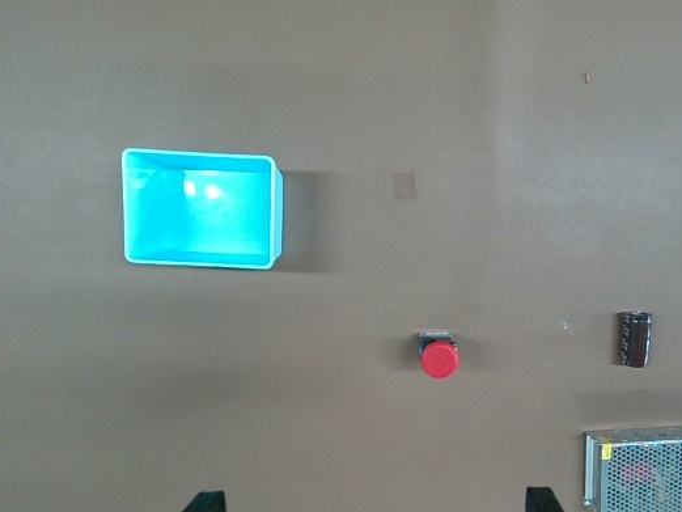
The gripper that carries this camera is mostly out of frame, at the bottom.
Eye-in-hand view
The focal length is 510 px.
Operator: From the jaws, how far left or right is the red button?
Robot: 40 mm right
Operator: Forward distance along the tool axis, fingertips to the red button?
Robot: ~356 mm
